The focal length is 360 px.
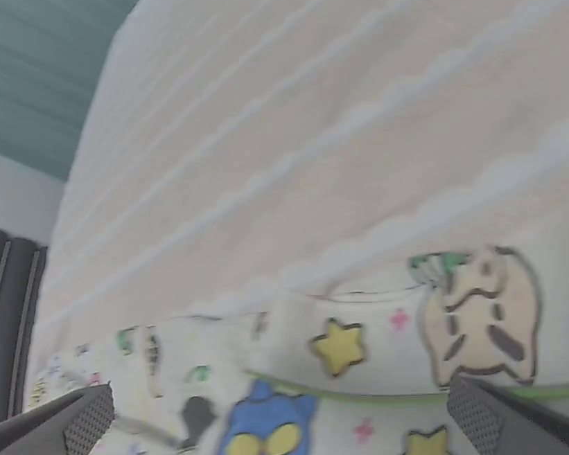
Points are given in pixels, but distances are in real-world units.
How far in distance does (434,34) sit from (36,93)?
211.2cm

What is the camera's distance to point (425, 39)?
18.6cm

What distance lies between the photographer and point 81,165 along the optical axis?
0.70 m

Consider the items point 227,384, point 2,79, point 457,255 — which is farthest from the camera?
point 2,79

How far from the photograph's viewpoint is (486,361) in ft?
0.36

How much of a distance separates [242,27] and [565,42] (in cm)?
32.0

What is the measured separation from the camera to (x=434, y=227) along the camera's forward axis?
0.14 meters

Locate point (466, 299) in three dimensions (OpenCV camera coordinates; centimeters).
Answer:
(6.6, 2.6, 12.1)

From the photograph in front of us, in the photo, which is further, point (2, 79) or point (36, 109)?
point (36, 109)

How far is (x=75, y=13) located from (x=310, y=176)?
1741 mm

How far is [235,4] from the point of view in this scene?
40.4cm

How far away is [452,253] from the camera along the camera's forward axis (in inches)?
5.22

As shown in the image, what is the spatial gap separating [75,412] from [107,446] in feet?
0.77

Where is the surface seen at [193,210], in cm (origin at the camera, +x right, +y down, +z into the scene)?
(-7.5, -1.4, 29.1)

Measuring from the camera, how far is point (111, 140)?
579 millimetres

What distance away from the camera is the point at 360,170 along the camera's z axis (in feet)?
0.61

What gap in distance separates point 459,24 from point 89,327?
444 millimetres

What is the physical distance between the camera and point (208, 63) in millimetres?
386

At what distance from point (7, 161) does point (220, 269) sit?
7.868 ft

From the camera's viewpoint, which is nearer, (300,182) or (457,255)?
(457,255)

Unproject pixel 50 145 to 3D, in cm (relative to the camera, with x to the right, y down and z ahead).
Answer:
(-145.0, -49.7, 192.7)

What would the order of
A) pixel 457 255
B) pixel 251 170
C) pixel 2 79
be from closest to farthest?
pixel 457 255 < pixel 251 170 < pixel 2 79

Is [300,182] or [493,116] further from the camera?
[300,182]
